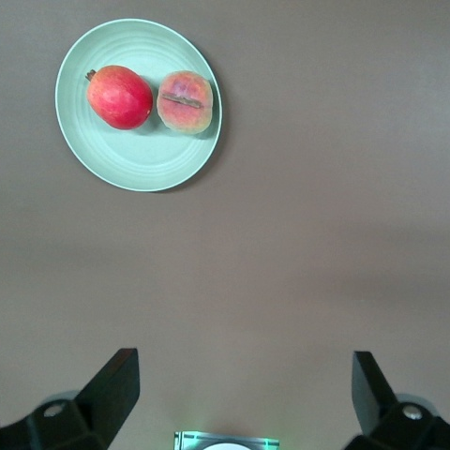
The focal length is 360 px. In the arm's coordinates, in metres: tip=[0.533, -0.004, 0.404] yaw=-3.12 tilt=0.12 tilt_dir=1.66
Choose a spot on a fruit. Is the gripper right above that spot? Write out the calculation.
Fruit: pixel (119, 96)
Where the gripper would land: (261, 203)
Offset right in the image ~ -0.173 m
Offset up in the image ~ 0.151 m
Image right, in the arm's axes = (cos(yaw), sin(yaw)) = (cos(-3.12), sin(-3.12)) = (-1.000, -0.022)
Image up, in the arm's axes = (-sin(yaw), cos(yaw)) = (0.022, -1.000)
Move = offset right * image right + offset up * image up = -0.173 * (-1.000, -0.022) + 0.151 * (0.022, -1.000) = (0.176, -0.147) m
Goal = tip + move = (0.533, -0.004) + (0.176, -0.147) = (0.709, -0.151) m
Distance to move = sqrt(0.176**2 + (-0.147)**2) = 0.229 m
Lined up (within 0.02 m)? 0.229 >= 0.02, so no
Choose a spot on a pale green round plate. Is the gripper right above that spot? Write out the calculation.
Pale green round plate: pixel (149, 158)
Where the gripper would land: (261, 203)
Offset right in the image ~ -0.164 m
Offset up in the image ~ 0.070 m
Image right, in the arm's axes = (cos(yaw), sin(yaw)) = (cos(-3.12), sin(-3.12)) = (-1.000, -0.022)
Image up, in the arm's axes = (-sin(yaw), cos(yaw)) = (0.022, -1.000)
Move = offset right * image right + offset up * image up = -0.164 * (-1.000, -0.022) + 0.070 * (0.022, -1.000) = (0.166, -0.066) m
Goal = tip + move = (0.533, -0.004) + (0.166, -0.066) = (0.699, -0.070) m
Distance to move = sqrt(0.166**2 + (-0.066)**2) = 0.179 m
Lined up (within 0.02 m)? 0.179 >= 0.02, so no
